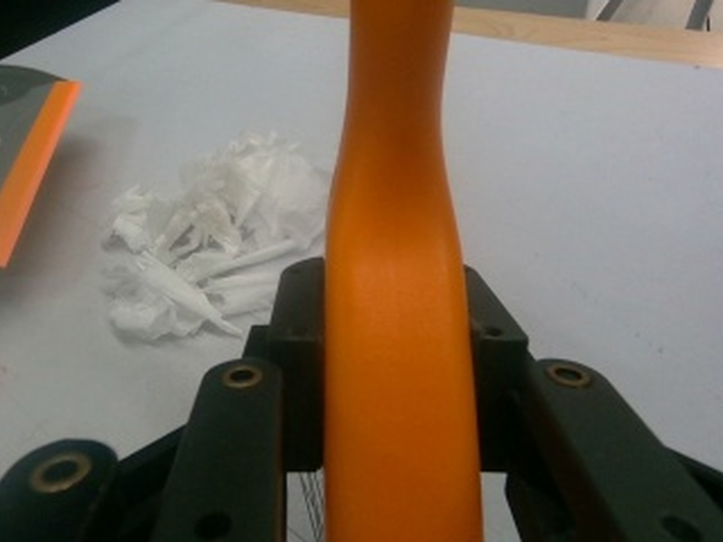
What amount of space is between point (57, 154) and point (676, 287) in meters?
0.39

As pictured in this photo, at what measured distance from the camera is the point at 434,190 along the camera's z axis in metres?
0.09

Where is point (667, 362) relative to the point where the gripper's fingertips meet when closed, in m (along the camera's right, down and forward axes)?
(0.115, 0.029, 0.081)

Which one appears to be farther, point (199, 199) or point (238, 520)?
point (199, 199)

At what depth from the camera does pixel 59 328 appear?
233 millimetres

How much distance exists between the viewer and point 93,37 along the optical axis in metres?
0.49

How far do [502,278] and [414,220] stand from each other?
0.15 metres

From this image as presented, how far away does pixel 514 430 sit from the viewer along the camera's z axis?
0.257ft

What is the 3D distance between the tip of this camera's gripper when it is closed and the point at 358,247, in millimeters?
31

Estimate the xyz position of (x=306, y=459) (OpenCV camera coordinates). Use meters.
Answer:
(-0.009, 0.030, 0.078)

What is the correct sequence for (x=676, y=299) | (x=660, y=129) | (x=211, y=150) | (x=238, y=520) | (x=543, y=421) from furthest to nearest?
1. (x=211, y=150)
2. (x=660, y=129)
3. (x=676, y=299)
4. (x=543, y=421)
5. (x=238, y=520)

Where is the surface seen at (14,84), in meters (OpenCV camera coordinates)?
(-0.238, -0.128, 0.320)

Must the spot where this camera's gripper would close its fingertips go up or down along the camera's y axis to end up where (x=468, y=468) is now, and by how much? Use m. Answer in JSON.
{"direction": "down", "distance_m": 0.021}

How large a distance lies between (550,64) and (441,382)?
344 mm

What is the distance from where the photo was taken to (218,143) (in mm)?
332

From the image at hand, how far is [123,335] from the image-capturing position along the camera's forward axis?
22.7 cm

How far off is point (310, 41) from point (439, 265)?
15.78 inches

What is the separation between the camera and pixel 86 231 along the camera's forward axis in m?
0.28

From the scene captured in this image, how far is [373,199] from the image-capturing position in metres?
0.09

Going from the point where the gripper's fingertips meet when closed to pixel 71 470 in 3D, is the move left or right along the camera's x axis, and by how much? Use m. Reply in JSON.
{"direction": "left", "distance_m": 0.037}

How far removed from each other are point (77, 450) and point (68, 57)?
530 mm

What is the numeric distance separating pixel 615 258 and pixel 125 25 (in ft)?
1.71

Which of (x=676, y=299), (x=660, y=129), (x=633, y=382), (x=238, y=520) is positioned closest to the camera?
(x=238, y=520)

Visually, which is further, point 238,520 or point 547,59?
point 547,59

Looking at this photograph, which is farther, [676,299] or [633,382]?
[676,299]

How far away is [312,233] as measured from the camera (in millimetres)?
259

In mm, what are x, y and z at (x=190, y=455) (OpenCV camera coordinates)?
(-20, 21, 55)
